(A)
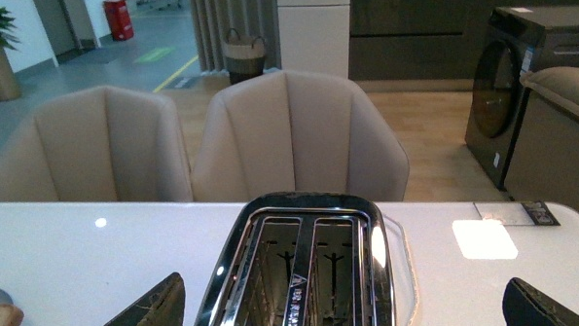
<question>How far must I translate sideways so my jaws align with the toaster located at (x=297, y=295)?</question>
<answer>1.9 cm left</answer>
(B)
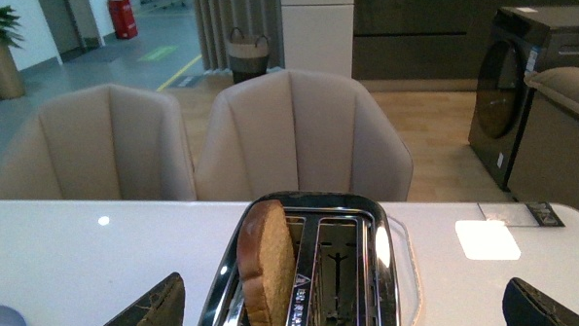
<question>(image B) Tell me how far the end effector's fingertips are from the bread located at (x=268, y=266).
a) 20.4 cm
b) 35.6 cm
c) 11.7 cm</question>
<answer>a) 20.4 cm</answer>
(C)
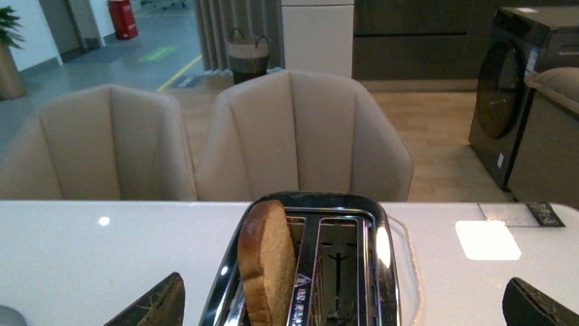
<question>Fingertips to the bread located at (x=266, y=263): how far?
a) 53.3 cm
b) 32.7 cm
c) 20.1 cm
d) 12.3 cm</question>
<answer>c) 20.1 cm</answer>
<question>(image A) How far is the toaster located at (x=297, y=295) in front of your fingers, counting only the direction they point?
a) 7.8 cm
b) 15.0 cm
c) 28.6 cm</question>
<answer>b) 15.0 cm</answer>
